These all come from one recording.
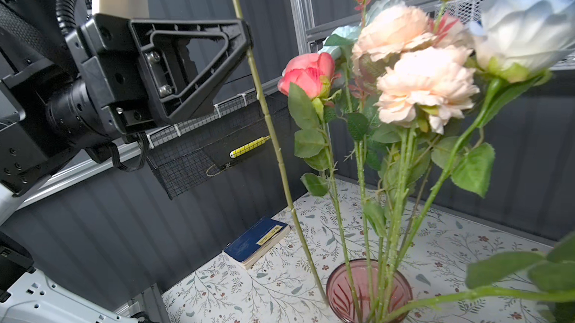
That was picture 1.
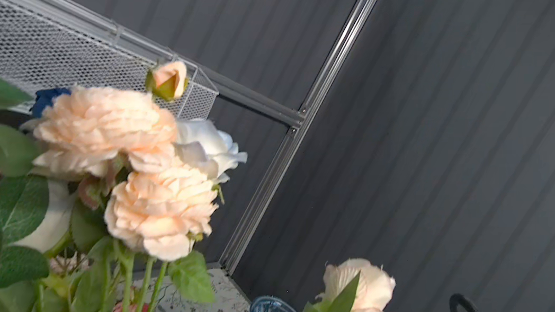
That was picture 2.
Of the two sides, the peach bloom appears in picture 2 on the left.
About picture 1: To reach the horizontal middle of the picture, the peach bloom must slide left.
